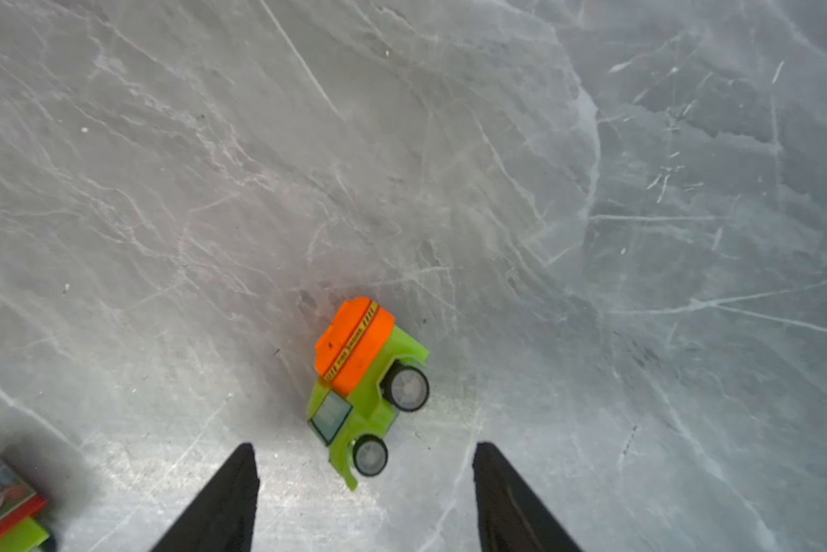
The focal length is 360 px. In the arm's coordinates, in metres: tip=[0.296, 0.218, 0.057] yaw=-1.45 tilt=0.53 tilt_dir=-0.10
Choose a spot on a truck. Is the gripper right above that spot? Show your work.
Truck: pixel (367, 389)
Where the gripper would land: (361, 432)
Gap right in the image: about 0.003 m
Gap up in the image: about 0.013 m
Image right, in the arm's axes = (cos(yaw), sin(yaw)) = (cos(-1.45), sin(-1.45)) = (0.121, -0.993)
Image up, in the arm's axes = (-sin(yaw), cos(yaw)) = (0.993, 0.121)
Move = gap right * image right + gap up * image up = 0.003 * (0.121, -0.993) + 0.013 * (0.993, 0.121) = (0.013, -0.001) m
Goal = tip + move = (0.296, 0.218) + (0.013, -0.001) = (0.309, 0.217) m
Length of the move = sqrt(0.013^2 + (-0.001)^2) = 0.013 m
Lined up (within 0.02 m)? 0.013 < 0.02, so yes
